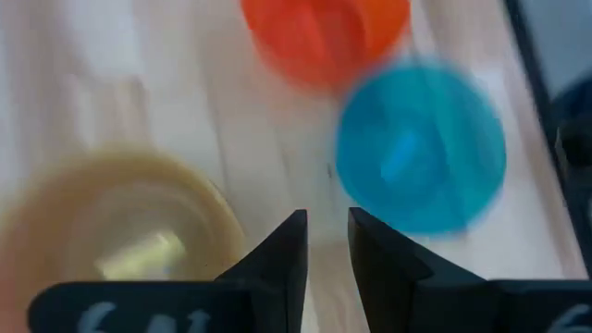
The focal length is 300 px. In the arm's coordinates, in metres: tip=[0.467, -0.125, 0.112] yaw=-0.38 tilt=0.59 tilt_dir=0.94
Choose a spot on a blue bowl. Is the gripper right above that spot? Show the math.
Blue bowl: pixel (422, 148)
Where the gripper would land: (289, 229)
Error right in the picture ≈ 0.109 m
Error up in the picture ≈ 0.064 m
Picture right, in the arm's axes = (cos(yaw), sin(yaw)) = (cos(-0.38), sin(-0.38)) = (0.929, -0.371)
Picture up, in the arm's axes = (-sin(yaw), cos(yaw)) = (0.371, 0.929)
Move = error right · picture right + error up · picture up = 0.109 · (0.929, -0.371) + 0.064 · (0.371, 0.929) = (0.125, 0.019) m
New position = tip + move = (0.467, -0.125) + (0.125, 0.019) = (0.592, -0.106) m
Length of the move = √(0.125² + 0.019²) = 0.126 m
Lined up (within 0.02 m)? 0.126 ≥ 0.02, so no
